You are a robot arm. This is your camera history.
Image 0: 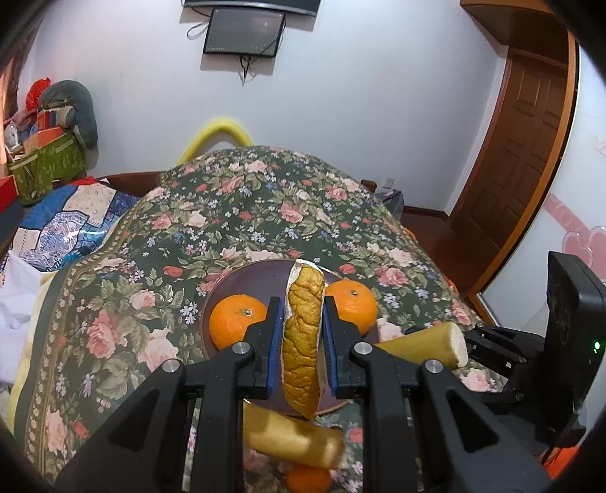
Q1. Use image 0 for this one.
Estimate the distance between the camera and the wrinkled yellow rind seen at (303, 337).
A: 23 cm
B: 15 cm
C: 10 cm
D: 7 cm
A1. C

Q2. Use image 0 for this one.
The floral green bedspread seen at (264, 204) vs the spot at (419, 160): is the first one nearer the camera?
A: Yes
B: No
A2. A

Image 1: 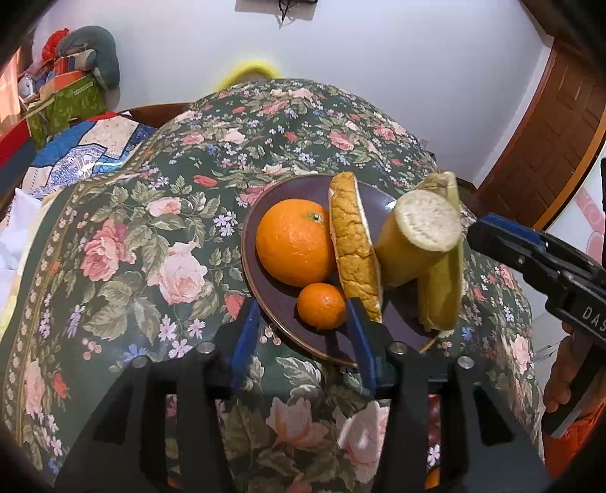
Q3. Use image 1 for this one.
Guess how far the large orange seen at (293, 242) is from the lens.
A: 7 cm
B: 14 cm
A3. B

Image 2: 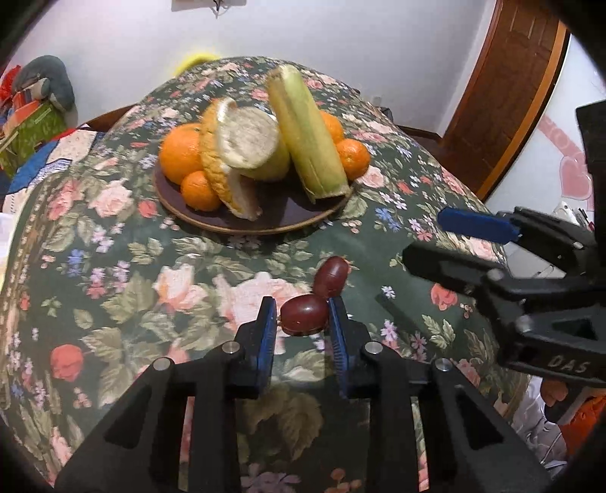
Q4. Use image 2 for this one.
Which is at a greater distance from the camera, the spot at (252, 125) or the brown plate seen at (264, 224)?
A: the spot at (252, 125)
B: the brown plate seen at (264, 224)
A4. B

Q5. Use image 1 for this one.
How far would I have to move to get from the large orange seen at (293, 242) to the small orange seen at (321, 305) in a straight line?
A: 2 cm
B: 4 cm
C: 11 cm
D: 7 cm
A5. B

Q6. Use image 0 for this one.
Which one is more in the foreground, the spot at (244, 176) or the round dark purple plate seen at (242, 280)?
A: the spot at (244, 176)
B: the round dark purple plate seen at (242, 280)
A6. B

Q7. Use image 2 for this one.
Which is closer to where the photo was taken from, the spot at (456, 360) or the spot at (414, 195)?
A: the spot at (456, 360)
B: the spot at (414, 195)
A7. A

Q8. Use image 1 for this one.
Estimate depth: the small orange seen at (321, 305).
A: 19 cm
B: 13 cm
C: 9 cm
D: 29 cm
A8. B

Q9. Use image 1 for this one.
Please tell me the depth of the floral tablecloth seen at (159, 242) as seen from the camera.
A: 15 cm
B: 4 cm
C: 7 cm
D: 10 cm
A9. A

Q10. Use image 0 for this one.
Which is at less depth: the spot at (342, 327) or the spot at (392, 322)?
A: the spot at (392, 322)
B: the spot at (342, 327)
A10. B

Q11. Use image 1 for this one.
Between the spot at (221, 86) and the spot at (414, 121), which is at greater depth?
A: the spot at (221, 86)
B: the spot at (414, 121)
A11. B

